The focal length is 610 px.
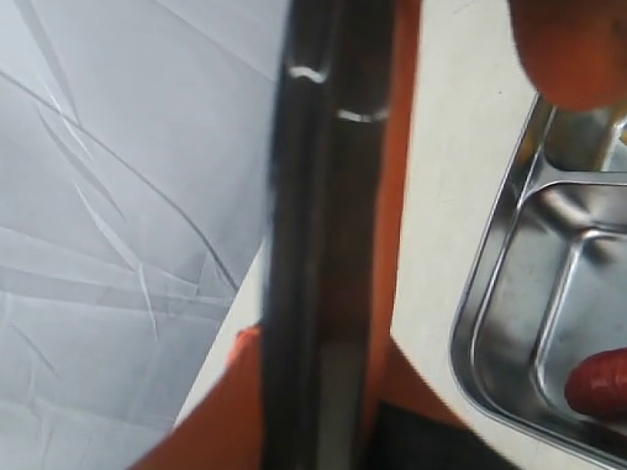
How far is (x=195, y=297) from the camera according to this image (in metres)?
0.67

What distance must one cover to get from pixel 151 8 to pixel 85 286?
27.9 cm

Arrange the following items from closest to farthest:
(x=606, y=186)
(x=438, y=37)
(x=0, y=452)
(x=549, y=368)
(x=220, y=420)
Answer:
1. (x=220, y=420)
2. (x=606, y=186)
3. (x=549, y=368)
4. (x=438, y=37)
5. (x=0, y=452)

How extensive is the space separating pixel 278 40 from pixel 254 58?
0.116ft

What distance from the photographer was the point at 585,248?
0.34 metres

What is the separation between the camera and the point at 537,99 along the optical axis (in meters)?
0.34

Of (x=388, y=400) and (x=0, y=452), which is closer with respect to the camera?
(x=388, y=400)

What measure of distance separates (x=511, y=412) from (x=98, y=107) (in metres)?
0.46

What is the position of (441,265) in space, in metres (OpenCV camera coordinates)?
(0.089, 0.021, 0.423)

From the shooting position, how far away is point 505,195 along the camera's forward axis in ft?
1.08

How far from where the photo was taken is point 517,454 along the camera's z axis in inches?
13.08

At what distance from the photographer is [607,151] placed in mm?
353

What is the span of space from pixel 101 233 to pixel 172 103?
14.8 cm

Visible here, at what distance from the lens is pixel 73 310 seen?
0.60 metres

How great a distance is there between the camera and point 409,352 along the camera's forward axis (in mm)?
413

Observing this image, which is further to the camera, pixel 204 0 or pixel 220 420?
pixel 204 0

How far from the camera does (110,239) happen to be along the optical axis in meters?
0.61

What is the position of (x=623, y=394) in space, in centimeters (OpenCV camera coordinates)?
(13.6, 7.0, 27.4)

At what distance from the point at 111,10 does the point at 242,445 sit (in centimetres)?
56.5

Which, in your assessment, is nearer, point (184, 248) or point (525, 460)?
point (525, 460)

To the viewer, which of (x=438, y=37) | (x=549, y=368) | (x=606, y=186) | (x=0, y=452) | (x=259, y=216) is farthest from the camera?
(x=259, y=216)

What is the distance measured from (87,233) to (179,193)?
10.0cm

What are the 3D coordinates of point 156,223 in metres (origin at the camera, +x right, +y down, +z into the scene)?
(-0.163, -0.012, 0.630)
